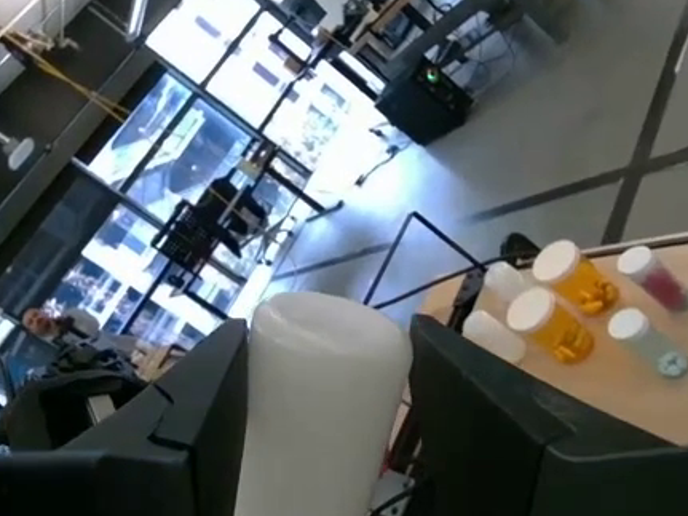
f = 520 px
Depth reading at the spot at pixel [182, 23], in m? roughly 4.54 m
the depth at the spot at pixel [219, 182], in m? roughly 4.55 m
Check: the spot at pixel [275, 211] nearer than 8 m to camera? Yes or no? yes
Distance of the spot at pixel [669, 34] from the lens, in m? roughly 2.31 m
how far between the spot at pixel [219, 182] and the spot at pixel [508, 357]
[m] roughly 4.28 m
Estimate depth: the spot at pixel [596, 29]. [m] roughly 2.85 m
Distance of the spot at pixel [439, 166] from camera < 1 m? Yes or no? no
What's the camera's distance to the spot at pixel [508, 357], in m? roughly 0.54 m
